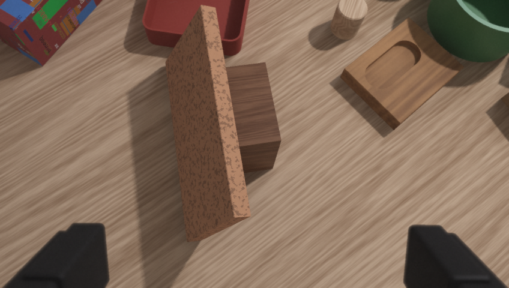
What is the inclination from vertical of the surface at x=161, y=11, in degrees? roughly 90 deg
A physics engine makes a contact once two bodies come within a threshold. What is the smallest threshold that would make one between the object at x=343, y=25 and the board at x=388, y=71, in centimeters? roughly 2.3 cm
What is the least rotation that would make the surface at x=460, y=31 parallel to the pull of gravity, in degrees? roughly 3 deg
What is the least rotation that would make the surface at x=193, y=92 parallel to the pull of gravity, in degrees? roughly 26 deg
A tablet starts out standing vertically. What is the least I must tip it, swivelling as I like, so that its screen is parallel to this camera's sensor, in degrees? roughly 70 deg
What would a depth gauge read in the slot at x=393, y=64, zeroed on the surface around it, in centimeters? roughly 0.6 cm
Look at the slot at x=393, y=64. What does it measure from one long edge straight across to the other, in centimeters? roughly 2.8 cm
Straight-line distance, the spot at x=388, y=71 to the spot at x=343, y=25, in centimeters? roughly 6.1 cm
